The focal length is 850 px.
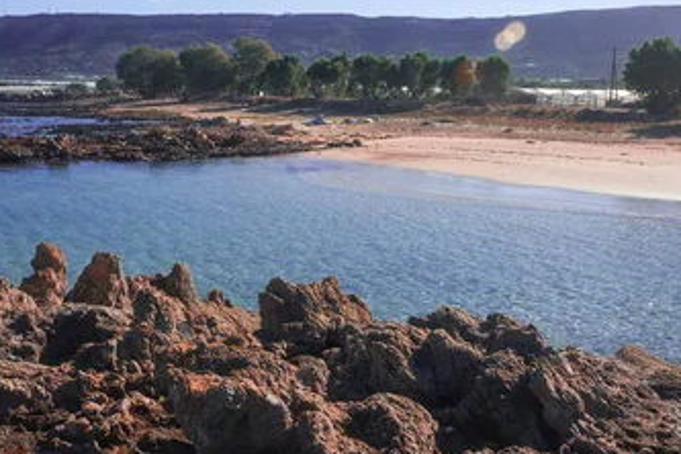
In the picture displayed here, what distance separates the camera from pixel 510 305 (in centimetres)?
2134

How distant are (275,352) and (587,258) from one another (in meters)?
17.5

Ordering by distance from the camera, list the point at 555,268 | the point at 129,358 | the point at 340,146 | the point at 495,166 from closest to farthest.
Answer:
1. the point at 129,358
2. the point at 555,268
3. the point at 495,166
4. the point at 340,146

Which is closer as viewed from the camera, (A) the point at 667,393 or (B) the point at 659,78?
(A) the point at 667,393

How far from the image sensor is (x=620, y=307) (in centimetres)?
2160

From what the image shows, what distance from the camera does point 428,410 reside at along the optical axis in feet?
34.3

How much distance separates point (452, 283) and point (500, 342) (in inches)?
456

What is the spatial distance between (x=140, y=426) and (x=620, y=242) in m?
23.7

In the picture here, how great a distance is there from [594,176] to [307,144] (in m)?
23.9

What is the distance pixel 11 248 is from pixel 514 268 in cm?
1582

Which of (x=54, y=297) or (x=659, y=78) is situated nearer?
(x=54, y=297)

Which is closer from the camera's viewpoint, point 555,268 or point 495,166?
point 555,268

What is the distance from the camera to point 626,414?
10696mm

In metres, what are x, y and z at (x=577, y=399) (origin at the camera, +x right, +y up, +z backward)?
(2.75, -2.02, -10.17)

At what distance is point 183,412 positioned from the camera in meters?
8.55

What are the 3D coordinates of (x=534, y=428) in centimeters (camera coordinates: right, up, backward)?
(220, -229, -987)

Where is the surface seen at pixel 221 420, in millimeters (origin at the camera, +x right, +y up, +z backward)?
(-1168, -1903, -8276)

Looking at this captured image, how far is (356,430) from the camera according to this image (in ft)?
29.6

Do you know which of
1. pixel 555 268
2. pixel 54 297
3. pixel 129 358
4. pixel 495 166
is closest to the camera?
pixel 129 358

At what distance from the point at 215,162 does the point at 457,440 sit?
47344 mm

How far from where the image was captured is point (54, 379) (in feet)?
33.5

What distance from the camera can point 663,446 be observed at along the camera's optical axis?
9.92 metres

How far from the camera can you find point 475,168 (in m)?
49.3
